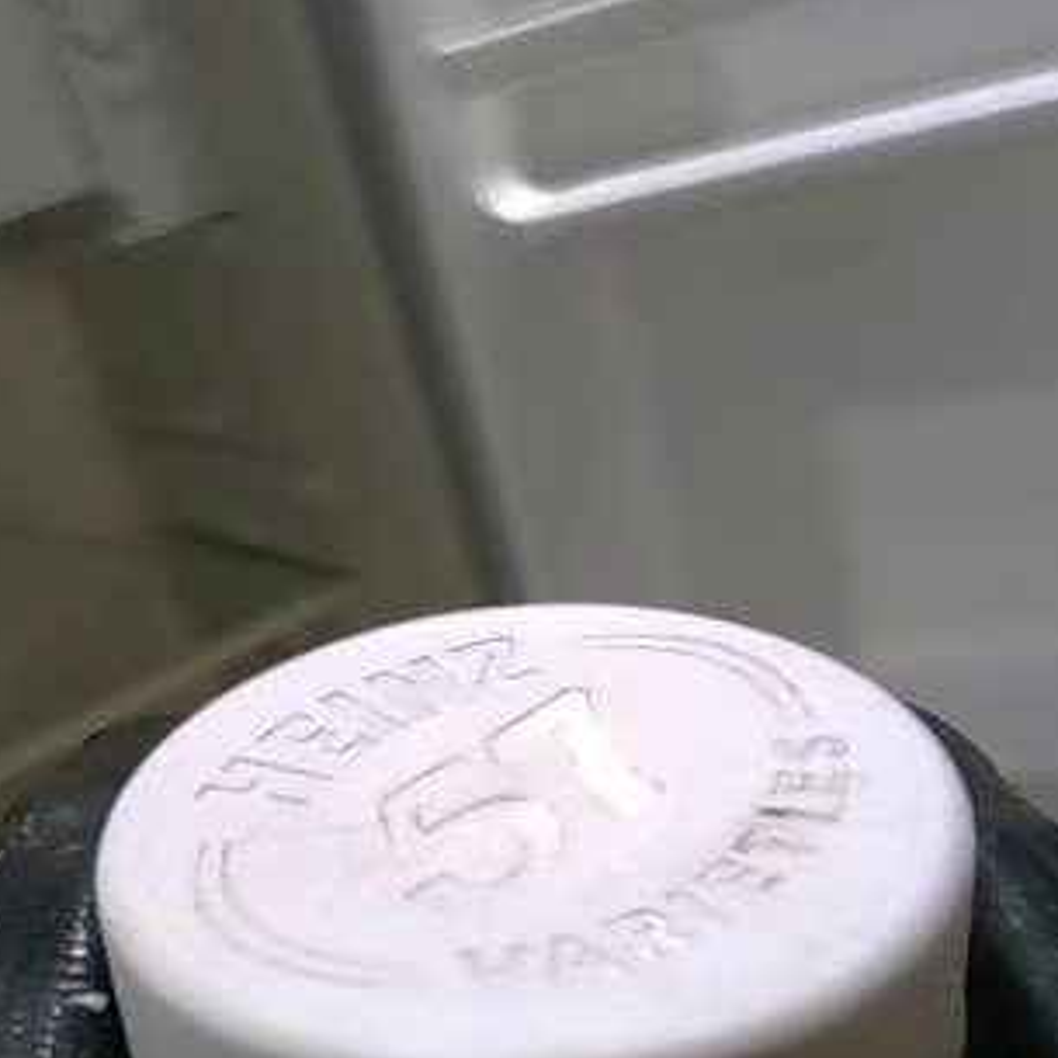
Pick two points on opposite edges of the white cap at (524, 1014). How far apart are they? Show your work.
Physical span: about 3.5 cm
Edges: (126, 1014), (959, 1014)
Span in pixels = 959 - 126 = 833 px
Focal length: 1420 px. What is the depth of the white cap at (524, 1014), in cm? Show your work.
Depth = focal length * physical span / span in pixels = 1420 * 3.5 / 833 = 6.0 cm
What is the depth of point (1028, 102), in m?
0.327
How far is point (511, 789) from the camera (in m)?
0.067
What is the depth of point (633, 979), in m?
0.056
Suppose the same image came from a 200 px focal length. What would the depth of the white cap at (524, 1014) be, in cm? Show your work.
Depth = focal length * physical span / span in pixels = 200 * 3.5 / 833 = 0.8 cm
